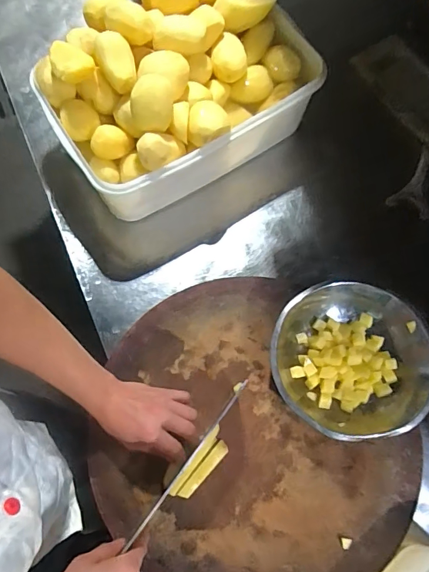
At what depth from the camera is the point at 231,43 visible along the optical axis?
28.20 inches

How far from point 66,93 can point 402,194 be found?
601mm

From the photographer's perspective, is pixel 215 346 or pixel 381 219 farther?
pixel 381 219

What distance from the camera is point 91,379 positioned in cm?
51.3

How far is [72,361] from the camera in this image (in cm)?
50.3

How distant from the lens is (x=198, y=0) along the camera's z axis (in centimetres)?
72.5

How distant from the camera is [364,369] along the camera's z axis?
1.910 ft

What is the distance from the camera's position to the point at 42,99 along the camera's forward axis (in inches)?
27.43

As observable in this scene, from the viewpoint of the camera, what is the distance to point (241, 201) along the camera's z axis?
2.660 ft

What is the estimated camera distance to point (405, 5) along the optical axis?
3.207ft

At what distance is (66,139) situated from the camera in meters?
0.665

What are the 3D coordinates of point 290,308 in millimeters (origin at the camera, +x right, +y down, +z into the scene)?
(103, 32, 589)

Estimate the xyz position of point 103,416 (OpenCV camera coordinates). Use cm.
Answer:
(-14.0, 16.4, 51.5)

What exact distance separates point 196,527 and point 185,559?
0.040 meters

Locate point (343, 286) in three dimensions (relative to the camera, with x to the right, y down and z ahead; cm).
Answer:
(17.6, 0.2, 59.5)

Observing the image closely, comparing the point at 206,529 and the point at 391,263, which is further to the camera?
the point at 391,263

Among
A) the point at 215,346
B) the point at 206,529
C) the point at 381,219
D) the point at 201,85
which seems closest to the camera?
the point at 206,529

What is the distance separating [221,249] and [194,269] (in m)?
0.058

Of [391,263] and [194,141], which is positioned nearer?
[194,141]

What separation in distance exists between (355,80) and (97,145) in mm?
494

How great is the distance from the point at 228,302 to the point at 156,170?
225mm

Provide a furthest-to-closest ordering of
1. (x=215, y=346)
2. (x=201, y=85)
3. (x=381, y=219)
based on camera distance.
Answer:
(x=381, y=219) → (x=201, y=85) → (x=215, y=346)

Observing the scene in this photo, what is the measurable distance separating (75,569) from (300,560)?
279 mm
